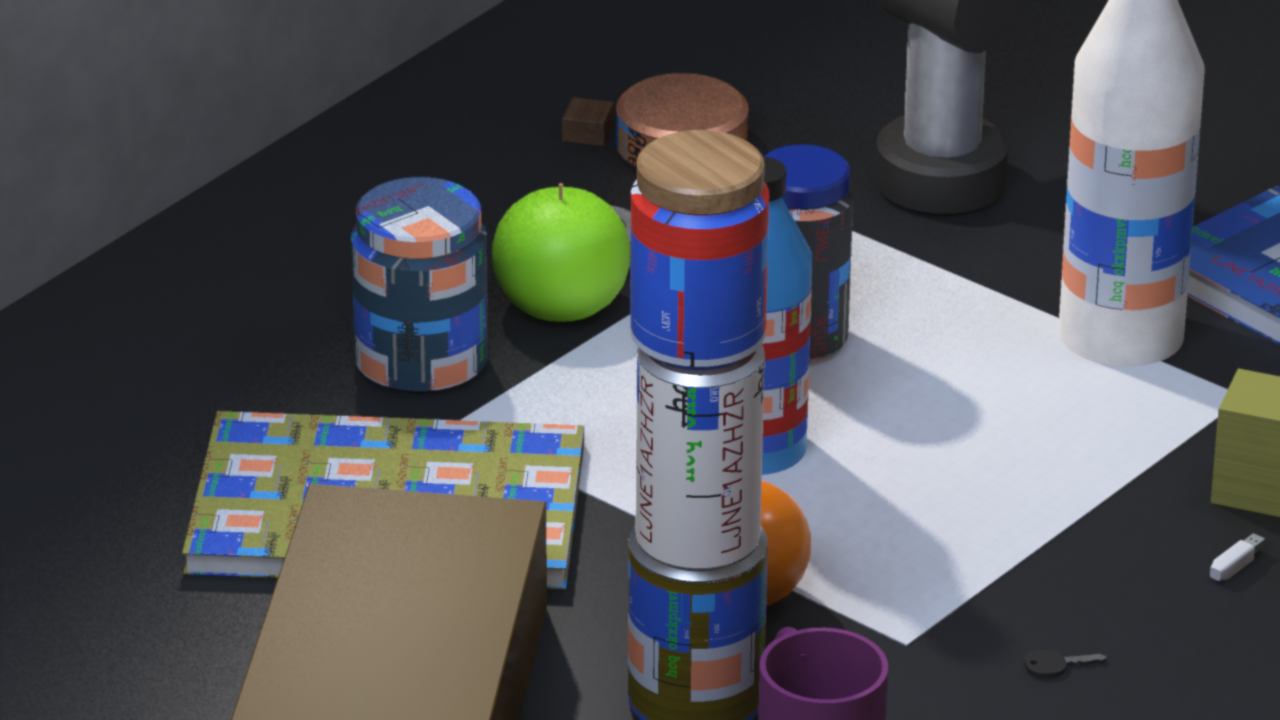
Prompt: What's the distance between the mug at pixel 822,676 and the can at pixel 695,637?
Response: 0.07 metres

Prompt: Could you estimate how far the spot at 745,218 is from the camera?
Response: 2.48 metres

Prompt: How much distance separates the camera from the can at pixel 695,637?
Response: 2.60 metres

Prompt: The spot at 1258,409 to the plug at pixel 1236,557, how far?
Response: 0.09 metres

Prompt: I want to know how far the mug at pixel 822,676 is from the camera.
Response: 2.59 metres

Prompt: How far away does the plug at pixel 1236,557 sit from the point where this was shot?
Response: 2.77 metres

Prompt: Are the camera and the spot at 459,218 separated by more than 1 metre?
Response: yes

